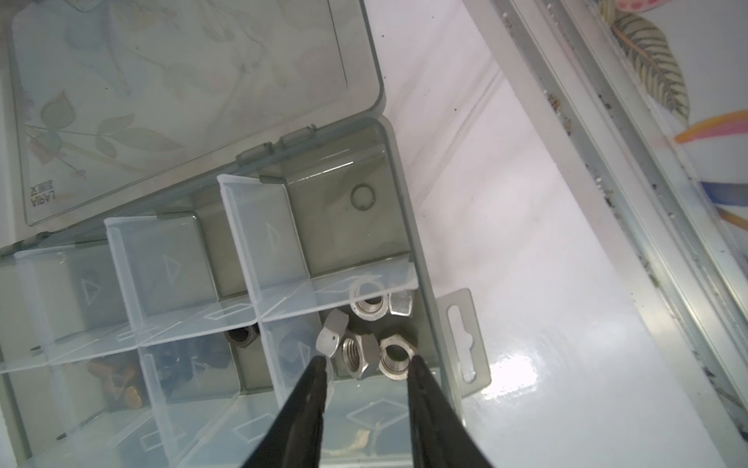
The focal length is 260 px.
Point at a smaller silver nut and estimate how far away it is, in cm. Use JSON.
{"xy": [372, 307], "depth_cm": 15.3}
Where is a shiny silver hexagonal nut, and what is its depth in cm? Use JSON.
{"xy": [336, 322], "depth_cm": 15.1}
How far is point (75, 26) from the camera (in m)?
0.200
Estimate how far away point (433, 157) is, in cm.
15.1
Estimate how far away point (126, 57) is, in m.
0.193
